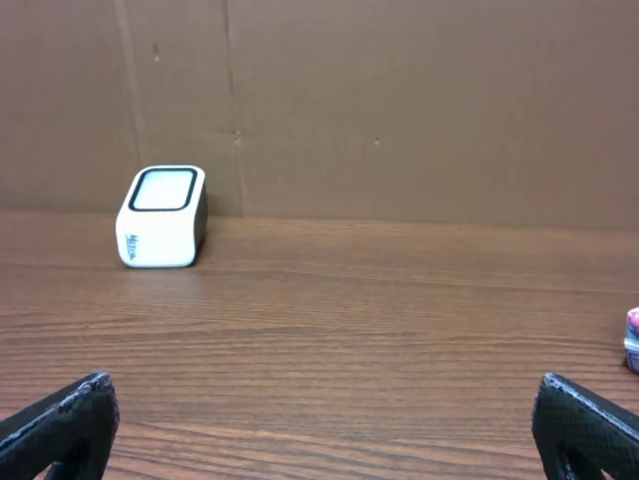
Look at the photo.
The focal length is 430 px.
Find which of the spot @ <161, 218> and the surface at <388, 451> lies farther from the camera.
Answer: spot @ <161, 218>
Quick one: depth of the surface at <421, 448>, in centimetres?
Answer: 29
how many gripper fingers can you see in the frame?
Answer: Two gripper fingers are visible.
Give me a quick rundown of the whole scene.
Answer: A wood-grain surface runs back to a plain brown cardboard-like wall. A small white boxy item with a dark-outlined panel on top sits toward the back left, and a pink and blue item is cut off at the right edge. Dark, scuffed gripper fingers show at the lower left and lower right.
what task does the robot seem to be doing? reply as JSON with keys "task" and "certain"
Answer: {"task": "possibly approaching to pick up an object from the table; nothing is held yet", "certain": false}
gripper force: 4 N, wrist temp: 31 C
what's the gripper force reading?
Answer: 4 N
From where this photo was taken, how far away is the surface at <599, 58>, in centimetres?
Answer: 51
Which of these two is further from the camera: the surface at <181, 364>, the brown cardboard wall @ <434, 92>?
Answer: brown cardboard wall @ <434, 92>
